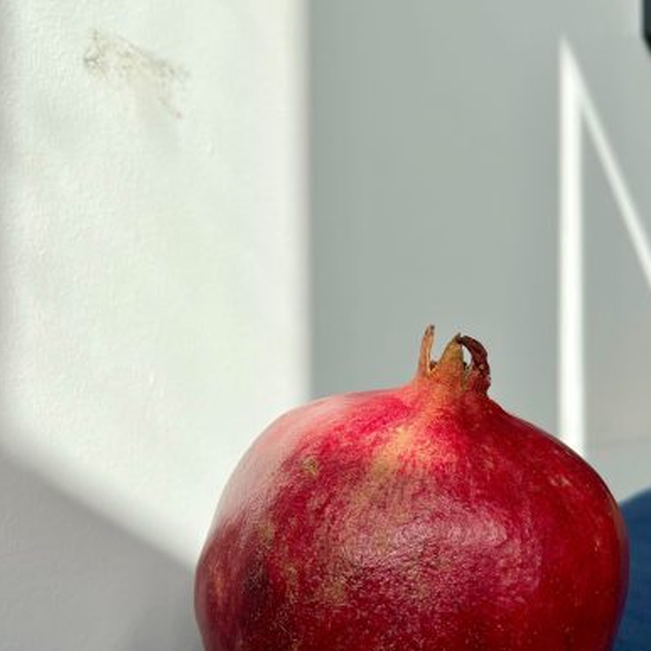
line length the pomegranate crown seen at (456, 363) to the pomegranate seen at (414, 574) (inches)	2.3
